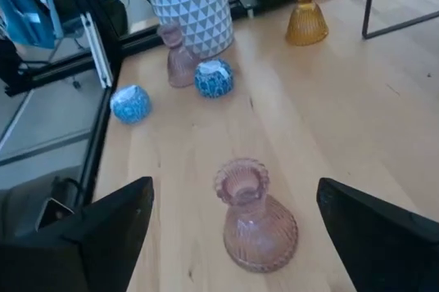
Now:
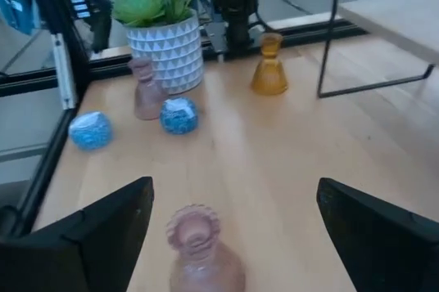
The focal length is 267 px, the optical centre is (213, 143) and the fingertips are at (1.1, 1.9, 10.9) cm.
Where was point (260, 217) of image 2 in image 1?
[309, 171]
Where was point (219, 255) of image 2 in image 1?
[270, 209]
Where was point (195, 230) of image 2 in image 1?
[243, 183]
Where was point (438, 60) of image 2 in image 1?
out of view
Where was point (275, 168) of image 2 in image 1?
[321, 120]
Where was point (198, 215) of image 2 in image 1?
[245, 168]
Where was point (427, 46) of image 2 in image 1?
out of view
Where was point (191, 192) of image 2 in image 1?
[233, 152]
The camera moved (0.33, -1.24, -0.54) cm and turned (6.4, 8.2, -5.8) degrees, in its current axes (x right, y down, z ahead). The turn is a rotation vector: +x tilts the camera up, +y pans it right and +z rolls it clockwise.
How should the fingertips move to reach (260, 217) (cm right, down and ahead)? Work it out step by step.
In image 1: (309, 171)
Lens distortion: small
Corrected for the turn = (309, 171) rotated by (-6.4, -8.2, 5.8) degrees = (264, 207)
Parallax in y = 207 - 217 = -10 px
Pixels from centre = 207 - 143 = 64 px
Depth = (focal length · move down - pixels from centre · move ahead) / parallax = (267 · (-1.24) - 64 · (-0.54)) / (-10) = (-331.08 - (-34.56)) / (-10) = -296.52 / (-10) = 29.7 cm
Right of the camera = (x - centre x) · depth / focal length = (260 - 213) · 29.7 / 267 = 5.2 cm
Down from the camera = (y - centre y) · depth / focal length = (217 - 143) · 29.7 / 267 = 8.2 cm
From the fingertips = (right, down, depth) - fingertips = (5.2, 8.2, 29.7) - (1.1, 1.9, 10.9) = (4.1, 6.3, 18.8) cm
Between the fingers? no
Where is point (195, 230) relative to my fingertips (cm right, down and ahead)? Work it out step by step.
In image 1: (243, 183)
Lens distortion: small
Corrected for the turn = (243, 183) rotated by (-6.4, -8.2, 5.8) degrees = (199, 215)
Parallax in y = 215 - 230 = -15 px
Pixels from centre = 215 - 143 = 72 px
Depth = (focal length · move down - pixels from centre · move ahead) / parallax = (267 · (-1.24) - 72 · (-0.54)) / (-15) = (-331.08 - (-38.88)) / (-15) = -292.2 / (-15) = 19.5 cm
Right of the camera = (x - centre x) · depth / focal length = (195 - 213) · 19.5 / 267 = -1.3 cm
Down from the camera = (y - centre y) · depth / focal length = (230 - 143) · 19.5 / 267 = 6.4 cm
From the fingertips = (right, down, depth) - fingertips = (-1.3, 6.4, 19.5) - (1.1, 1.9, 10.9) = (-2.4, 4.5, 8.6) cm
Between the fingers? no
